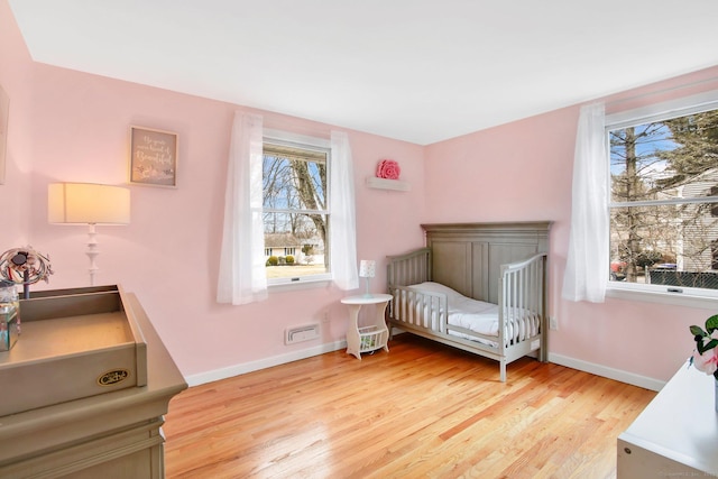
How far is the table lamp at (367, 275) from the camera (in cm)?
317.6
